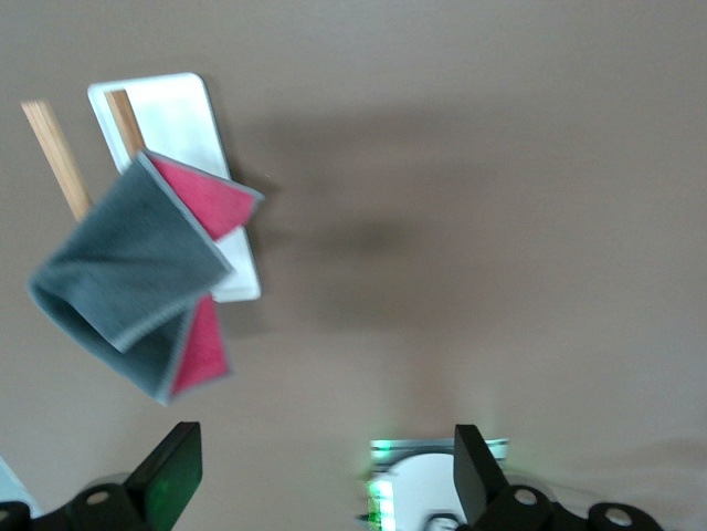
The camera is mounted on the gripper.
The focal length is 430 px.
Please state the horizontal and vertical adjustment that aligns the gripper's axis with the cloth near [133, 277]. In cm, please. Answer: Left: 15.6 cm, then up: 4.4 cm.
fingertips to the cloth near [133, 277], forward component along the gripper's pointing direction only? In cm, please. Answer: 15.5 cm.
